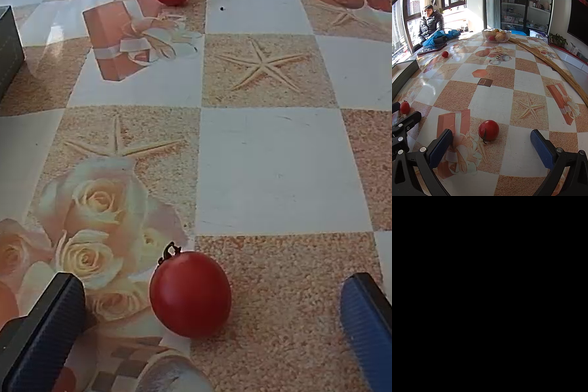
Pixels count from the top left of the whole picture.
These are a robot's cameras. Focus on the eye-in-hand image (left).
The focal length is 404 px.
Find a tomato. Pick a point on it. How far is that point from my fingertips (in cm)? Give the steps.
Where the fingertips would meet: pixel (211, 280), depth ≈ 13.1 cm
Tomato: pixel (190, 294), depth ≈ 10.2 cm
Ahead = object depth - fingertip depth = 10.2 - 13.1 = -2.9 cm
Right of the fingertips ≈ -0.5 cm
Down from the fingertips ≈ -0.4 cm
Distance = √(ahead² + right² + down²) = √((-2.9)² + (-0.5)² + (-0.4)²) = 3.0 cm
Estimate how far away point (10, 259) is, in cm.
12.8
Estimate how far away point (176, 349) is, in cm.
10.9
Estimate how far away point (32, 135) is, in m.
0.168
